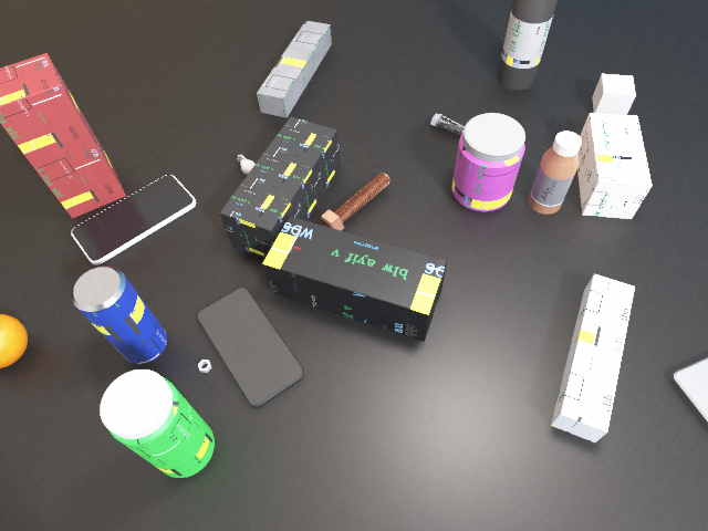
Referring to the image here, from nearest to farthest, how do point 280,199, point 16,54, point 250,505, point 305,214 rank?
point 250,505 < point 280,199 < point 305,214 < point 16,54

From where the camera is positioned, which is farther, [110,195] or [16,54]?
[16,54]

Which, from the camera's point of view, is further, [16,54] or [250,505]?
[16,54]

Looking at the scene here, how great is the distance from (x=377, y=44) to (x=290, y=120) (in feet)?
1.007

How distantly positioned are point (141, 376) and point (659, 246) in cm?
62.7

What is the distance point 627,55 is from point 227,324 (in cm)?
78.5

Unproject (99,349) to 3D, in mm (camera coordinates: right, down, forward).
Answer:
(-302, 99, 639)

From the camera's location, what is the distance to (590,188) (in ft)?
2.287

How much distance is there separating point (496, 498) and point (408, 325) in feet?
0.640

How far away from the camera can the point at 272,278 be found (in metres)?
0.637

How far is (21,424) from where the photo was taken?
591mm

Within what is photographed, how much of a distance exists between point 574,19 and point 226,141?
0.657 m

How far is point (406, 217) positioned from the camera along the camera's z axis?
73.0 centimetres

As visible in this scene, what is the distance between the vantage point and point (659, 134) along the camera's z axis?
798 millimetres

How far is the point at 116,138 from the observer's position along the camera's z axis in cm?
84.0

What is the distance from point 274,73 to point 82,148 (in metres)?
0.317

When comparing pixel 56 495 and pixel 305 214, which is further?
pixel 305 214

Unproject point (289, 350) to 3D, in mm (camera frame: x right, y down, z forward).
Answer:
(-74, 97, 619)

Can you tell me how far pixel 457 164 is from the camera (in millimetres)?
698

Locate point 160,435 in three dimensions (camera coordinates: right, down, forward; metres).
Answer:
(-0.161, 0.142, 0.450)

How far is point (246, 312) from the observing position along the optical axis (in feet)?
2.128

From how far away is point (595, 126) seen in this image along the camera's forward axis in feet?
2.355

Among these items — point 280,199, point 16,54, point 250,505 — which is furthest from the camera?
point 16,54
